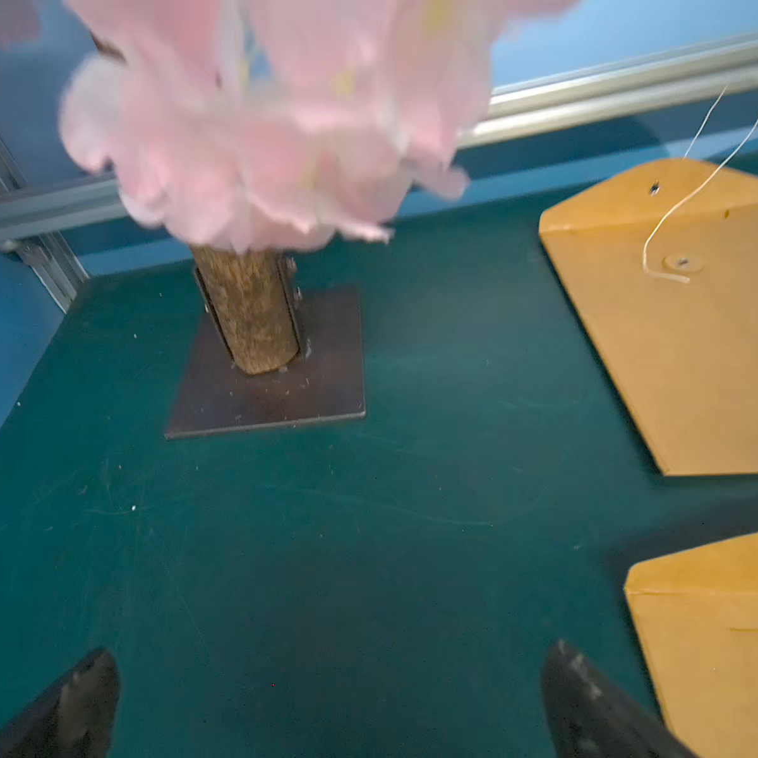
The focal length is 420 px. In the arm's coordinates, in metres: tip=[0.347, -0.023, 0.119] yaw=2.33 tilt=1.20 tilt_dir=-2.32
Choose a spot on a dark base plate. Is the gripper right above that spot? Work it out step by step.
Dark base plate: pixel (317, 390)
Spot straight below the gripper: (372, 728)
Offset right in the image ~ -0.024 m
Offset up in the image ~ 0.183 m
Image right, in the arm's axes = (cos(yaw), sin(yaw)) = (cos(2.33), sin(2.33)) = (-0.688, 0.725)
Image up, in the arm's axes = (-sin(yaw), cos(yaw)) = (-0.725, -0.688)
Move = offset right * image right + offset up * image up = -0.024 * (-0.688, 0.725) + 0.183 * (-0.725, -0.688) = (-0.116, -0.143) m
Target = tip + move = (0.347, -0.023) + (-0.116, -0.143) = (0.231, -0.166) m
Distance to move = sqrt((-0.116)**2 + (-0.143)**2) = 0.184 m
Lined up (within 0.02 m)? 0.184 >= 0.02, so no
